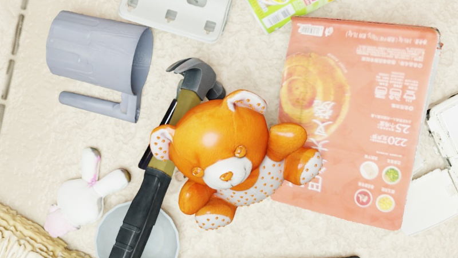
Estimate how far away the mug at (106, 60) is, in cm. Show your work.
Endpoints: (45, 51), (148, 73)
True span: about 12.8 cm
Span in the image = sqrt((148 - 45)^2 + (73 - 51)^2) = 105 px
Focal length: about 530 px
Depth = focal length * true span / span in the image = 530 * 12.8 / 105 = 64.6 cm
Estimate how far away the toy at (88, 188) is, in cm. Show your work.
Endpoints: (100, 153), (45, 230)
True span: about 11.9 cm
Span in the image = sqrt((100 - 45)^2 + (230 - 153)^2) = 95 px
Depth = focal length * true span / span in the image = 530 * 11.9 / 95 = 66.4 cm
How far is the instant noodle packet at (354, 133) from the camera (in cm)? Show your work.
Endpoints: (368, 21), (330, 215)
True span: about 22.6 cm
Span in the image = sqrt((368 - 330)^2 + (215 - 21)^2) = 198 px
Depth = focal length * true span / span in the image = 530 * 22.6 / 198 = 60.5 cm
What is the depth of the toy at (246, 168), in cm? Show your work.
Endpoints: (178, 202), (307, 134)
True span: about 15.4 cm
Span in the image = sqrt((307 - 178)^2 + (202 - 134)^2) = 146 px
Depth = focal length * true span / span in the image = 530 * 15.4 / 146 = 55.9 cm
